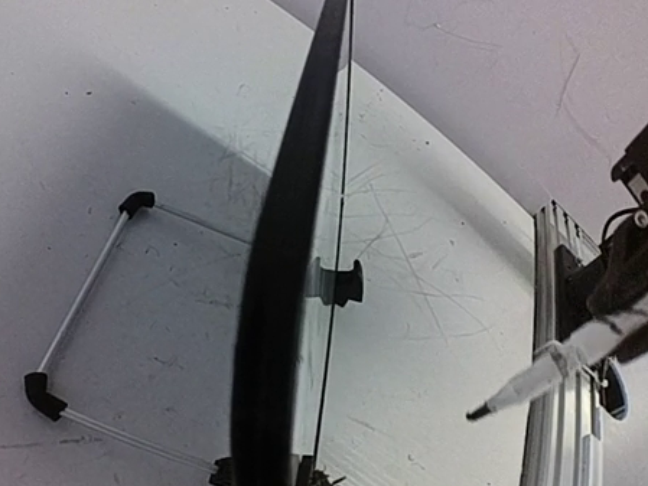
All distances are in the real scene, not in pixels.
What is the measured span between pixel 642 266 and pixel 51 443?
0.246 m

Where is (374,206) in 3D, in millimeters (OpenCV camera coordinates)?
(48, -34, 460)

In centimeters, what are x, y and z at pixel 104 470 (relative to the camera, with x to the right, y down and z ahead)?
(-10.3, 11.0, 20.2)

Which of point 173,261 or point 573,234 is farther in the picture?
point 573,234

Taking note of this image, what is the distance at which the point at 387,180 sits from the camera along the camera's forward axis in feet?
1.656

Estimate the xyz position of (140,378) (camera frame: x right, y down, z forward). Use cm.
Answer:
(-9.6, 7.3, 24.2)

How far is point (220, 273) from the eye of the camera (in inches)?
12.40

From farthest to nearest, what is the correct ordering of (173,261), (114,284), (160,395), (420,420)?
(420,420) → (173,261) → (114,284) → (160,395)

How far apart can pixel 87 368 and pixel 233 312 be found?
0.331 feet

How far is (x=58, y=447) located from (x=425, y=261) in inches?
13.64

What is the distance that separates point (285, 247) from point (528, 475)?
1.297ft

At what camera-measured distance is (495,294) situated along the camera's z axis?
49.1 centimetres

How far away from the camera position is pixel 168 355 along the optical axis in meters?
0.259

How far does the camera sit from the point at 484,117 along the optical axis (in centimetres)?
67.0

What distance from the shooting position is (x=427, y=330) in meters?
0.395

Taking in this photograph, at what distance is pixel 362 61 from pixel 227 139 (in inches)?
14.66

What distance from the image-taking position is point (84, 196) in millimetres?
289

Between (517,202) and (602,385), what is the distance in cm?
32.5

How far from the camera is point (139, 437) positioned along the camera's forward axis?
222mm

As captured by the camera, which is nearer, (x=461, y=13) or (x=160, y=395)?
(x=160, y=395)

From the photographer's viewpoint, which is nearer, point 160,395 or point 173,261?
point 160,395

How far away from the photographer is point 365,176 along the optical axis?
0.486 m

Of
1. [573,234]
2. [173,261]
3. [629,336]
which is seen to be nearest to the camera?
[629,336]
